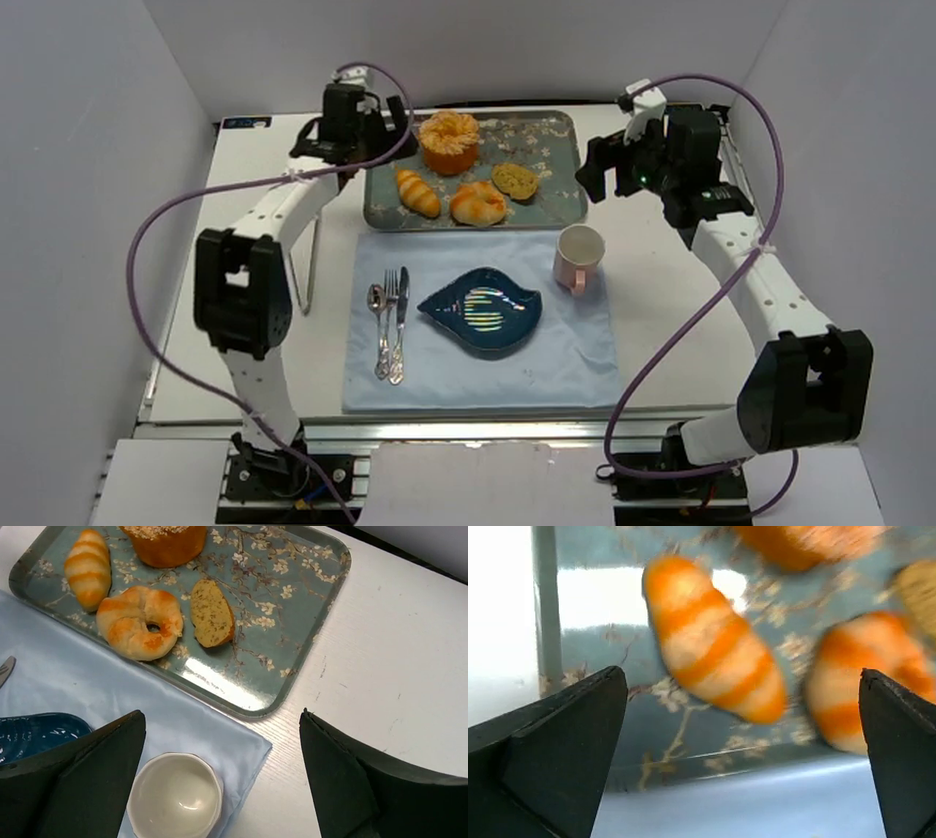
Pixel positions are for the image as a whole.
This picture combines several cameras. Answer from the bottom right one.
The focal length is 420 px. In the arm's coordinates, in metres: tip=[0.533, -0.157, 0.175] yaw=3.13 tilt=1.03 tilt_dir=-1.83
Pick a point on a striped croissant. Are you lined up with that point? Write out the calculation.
Striped croissant: pixel (713, 643)
Spot straight below the gripper: (673, 675)
Gap right in the picture ≈ 0.020 m
Gap up in the picture ≈ 0.020 m
Picture right, in the arm's axes = (cos(yaw), sin(yaw)) = (cos(3.13), sin(3.13)) = (-1.000, 0.012)
Picture up, in the arm's axes = (-sin(yaw), cos(yaw)) = (-0.012, -1.000)
Move = gap right * picture right + gap up * picture up = 0.020 * (-1.000, 0.012) + 0.020 * (-0.012, -1.000) = (-0.020, -0.020) m
New position = tip + move = (0.533, -0.157) + (-0.020, -0.020) = (0.513, -0.177) m
Length of the move = sqrt((-0.020)^2 + (-0.020)^2) = 0.028 m
Lined up (within 0.02 m)? 0.028 >= 0.02, so no
